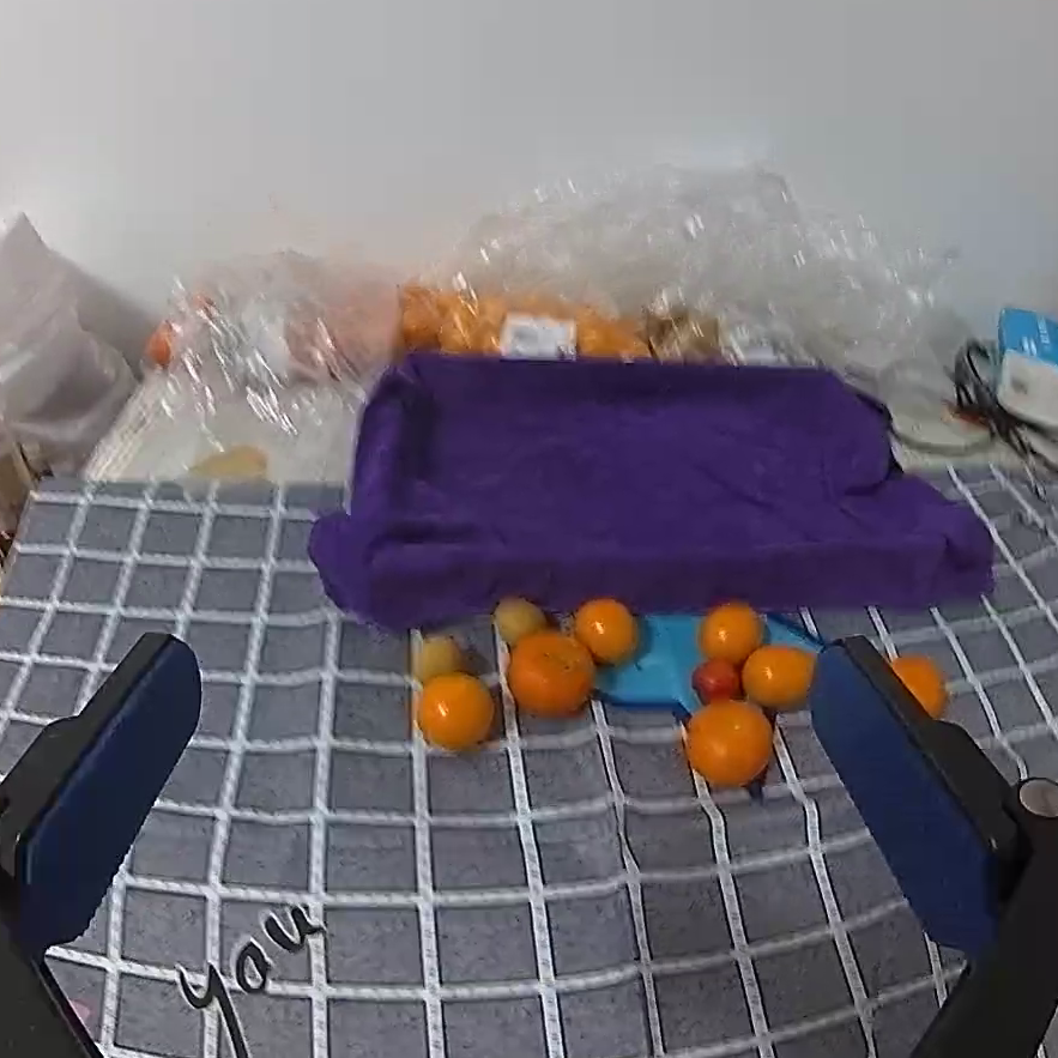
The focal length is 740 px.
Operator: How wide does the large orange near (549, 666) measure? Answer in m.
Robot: 0.040 meters
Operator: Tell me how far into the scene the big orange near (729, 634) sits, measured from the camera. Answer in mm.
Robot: 336 millimeters
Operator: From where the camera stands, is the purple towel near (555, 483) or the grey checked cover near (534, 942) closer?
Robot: the grey checked cover
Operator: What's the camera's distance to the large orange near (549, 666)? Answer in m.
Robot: 0.314 meters
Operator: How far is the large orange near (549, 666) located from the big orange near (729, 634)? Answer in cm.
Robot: 9.1 centimeters
